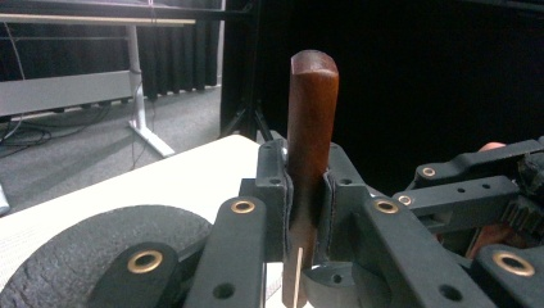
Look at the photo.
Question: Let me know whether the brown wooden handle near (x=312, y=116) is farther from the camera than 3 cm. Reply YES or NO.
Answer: YES

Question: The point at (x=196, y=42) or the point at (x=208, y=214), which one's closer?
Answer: The point at (x=208, y=214)

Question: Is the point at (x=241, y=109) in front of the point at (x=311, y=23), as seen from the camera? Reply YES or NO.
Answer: NO

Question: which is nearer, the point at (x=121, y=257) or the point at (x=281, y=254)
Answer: The point at (x=121, y=257)

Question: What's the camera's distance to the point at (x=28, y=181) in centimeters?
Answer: 128.6 cm

